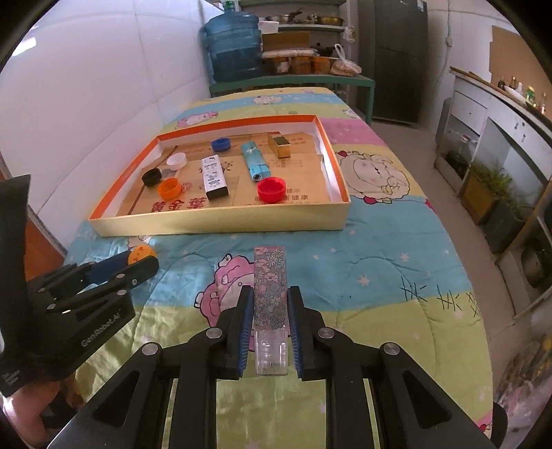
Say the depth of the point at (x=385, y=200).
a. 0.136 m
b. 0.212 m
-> b
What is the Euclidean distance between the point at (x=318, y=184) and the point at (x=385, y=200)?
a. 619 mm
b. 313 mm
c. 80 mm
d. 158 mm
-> c
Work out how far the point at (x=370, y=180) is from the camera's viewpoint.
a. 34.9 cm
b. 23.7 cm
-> b
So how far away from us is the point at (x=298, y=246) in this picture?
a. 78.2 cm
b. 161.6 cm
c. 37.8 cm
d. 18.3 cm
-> d
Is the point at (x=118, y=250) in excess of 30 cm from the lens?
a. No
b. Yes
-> a
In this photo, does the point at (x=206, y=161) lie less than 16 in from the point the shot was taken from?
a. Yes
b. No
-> a
